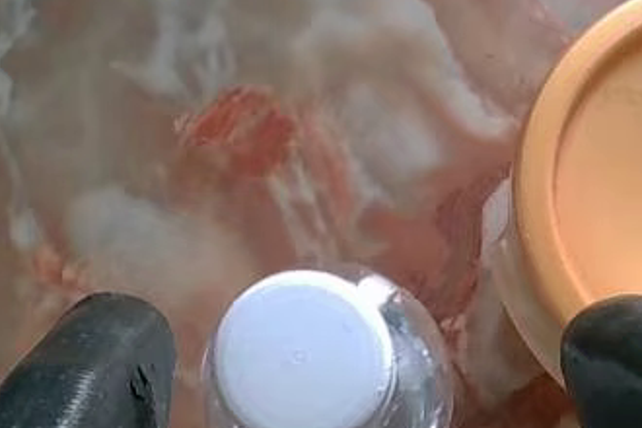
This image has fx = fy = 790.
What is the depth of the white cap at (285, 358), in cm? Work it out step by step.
Physical span ~ 2.7 cm
Edge pixels: (214, 358), (393, 358)
Span in pixels = 393 - 214 = 179 px
Depth = focal length * physical span / span in pixels = 790 * 2.7 / 179 = 11.9 cm
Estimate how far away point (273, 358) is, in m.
0.116
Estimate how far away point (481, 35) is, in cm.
26.8
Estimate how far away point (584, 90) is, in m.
0.198
